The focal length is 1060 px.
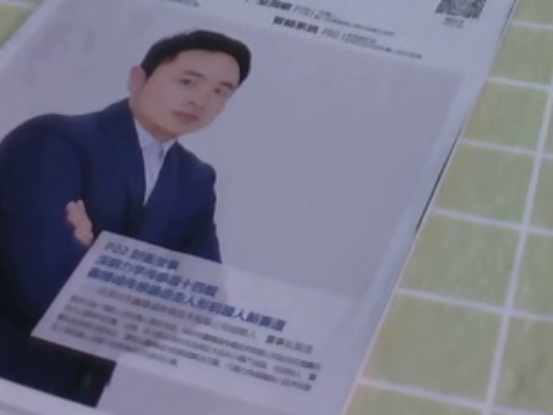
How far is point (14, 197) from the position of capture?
1.470 ft

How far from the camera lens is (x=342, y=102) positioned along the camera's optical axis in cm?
46.7

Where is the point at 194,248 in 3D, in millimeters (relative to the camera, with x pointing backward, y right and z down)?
(-424, -32, 16)

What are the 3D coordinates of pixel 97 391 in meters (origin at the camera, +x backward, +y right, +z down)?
(-0.389, -0.062, 0.064)

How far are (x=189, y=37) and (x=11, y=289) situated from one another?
0.149m

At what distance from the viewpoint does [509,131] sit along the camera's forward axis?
0.450 meters

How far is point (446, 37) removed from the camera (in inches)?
19.25

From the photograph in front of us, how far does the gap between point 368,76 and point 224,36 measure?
0.073 meters

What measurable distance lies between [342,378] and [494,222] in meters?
0.091

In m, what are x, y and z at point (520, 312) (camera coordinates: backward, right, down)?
(-0.393, 0.090, 0.039)

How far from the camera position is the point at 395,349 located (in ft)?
1.276

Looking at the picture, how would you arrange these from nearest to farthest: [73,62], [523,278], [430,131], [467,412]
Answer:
[467,412]
[523,278]
[430,131]
[73,62]

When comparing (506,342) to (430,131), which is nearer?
(506,342)

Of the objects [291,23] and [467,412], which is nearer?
[467,412]

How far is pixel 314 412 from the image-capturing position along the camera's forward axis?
376 millimetres

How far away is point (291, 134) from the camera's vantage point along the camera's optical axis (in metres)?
0.458

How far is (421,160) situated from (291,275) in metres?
0.077

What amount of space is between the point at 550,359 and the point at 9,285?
204 millimetres

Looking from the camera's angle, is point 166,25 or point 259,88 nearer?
point 259,88

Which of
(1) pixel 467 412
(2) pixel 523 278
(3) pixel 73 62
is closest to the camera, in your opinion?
(1) pixel 467 412

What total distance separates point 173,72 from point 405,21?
0.111 meters

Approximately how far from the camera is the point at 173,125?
467mm

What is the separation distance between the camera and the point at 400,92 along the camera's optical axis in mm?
469
